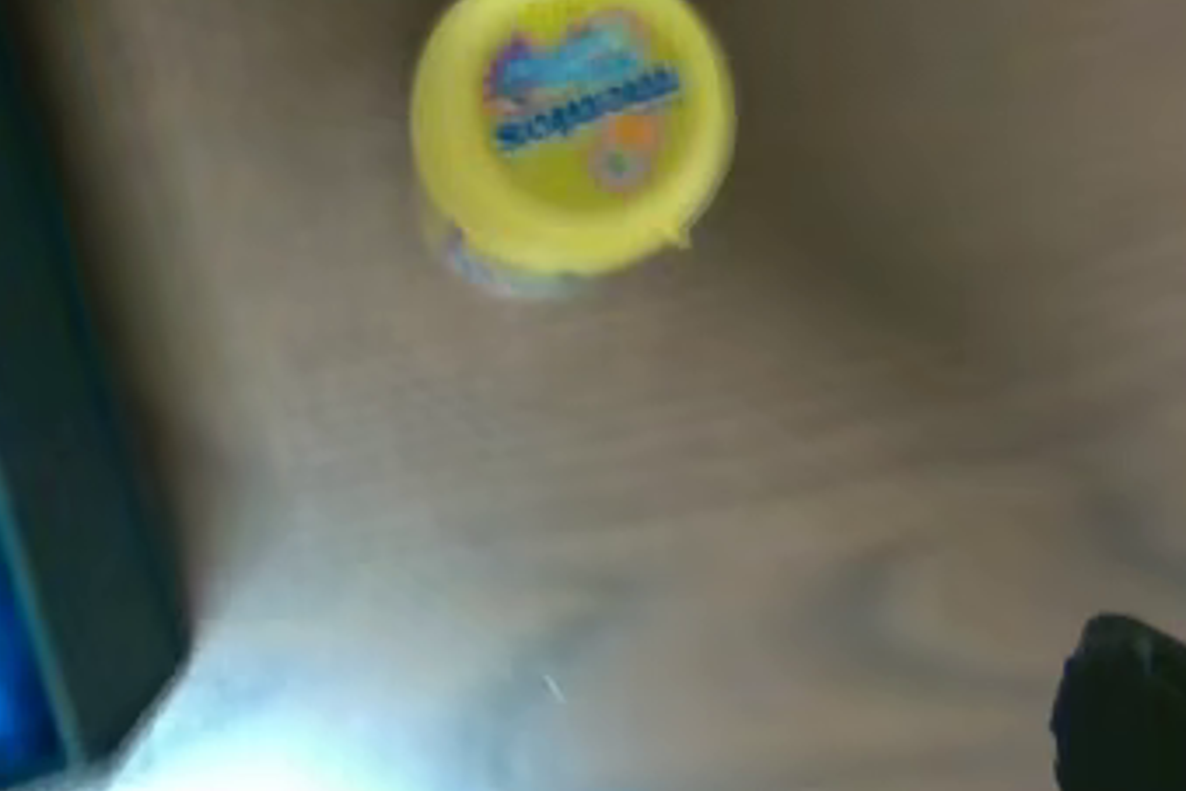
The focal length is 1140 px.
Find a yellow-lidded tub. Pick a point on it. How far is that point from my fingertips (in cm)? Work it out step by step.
Where the fingertips would meet: at (497, 709), depth ≈ 9.5 cm
Yellow-lidded tub: at (568, 103), depth ≈ 19.3 cm
Ahead = object depth − fingertip depth = 19.3 − 9.5 = 9.8 cm
Right of the fingertips ≈ 1.2 cm
Down from the fingertips ≈ -6.7 cm
Straight-line distance = √(ahead² + right² + down²) = √(9.8² + 1.2² + (-6.7)²) = 11.9 cm
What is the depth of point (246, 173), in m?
0.281
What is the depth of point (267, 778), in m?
0.268
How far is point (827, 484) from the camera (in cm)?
28.5
